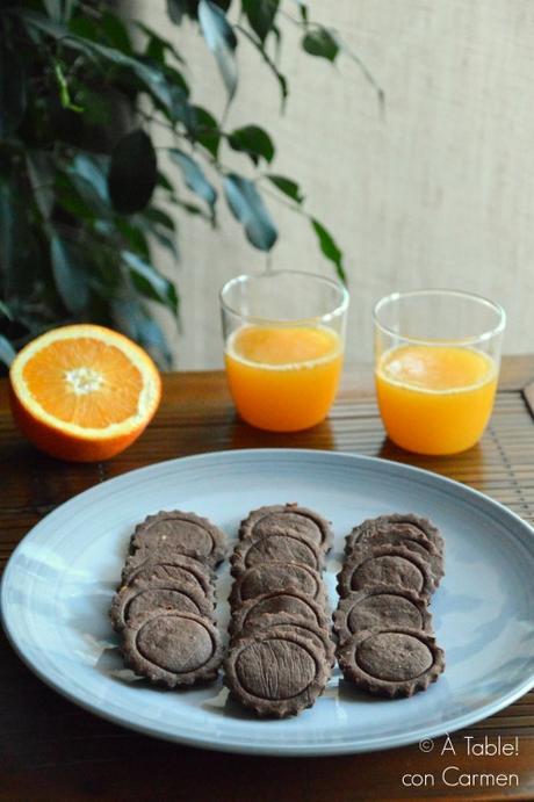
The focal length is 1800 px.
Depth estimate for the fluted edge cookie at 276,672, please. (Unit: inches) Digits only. 30.5
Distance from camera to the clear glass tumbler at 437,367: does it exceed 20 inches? Yes.
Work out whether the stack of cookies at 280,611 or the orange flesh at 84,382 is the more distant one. orange flesh
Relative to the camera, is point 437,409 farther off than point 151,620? Yes.
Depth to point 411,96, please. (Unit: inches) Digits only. 54.3
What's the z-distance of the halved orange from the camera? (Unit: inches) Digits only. 38.4
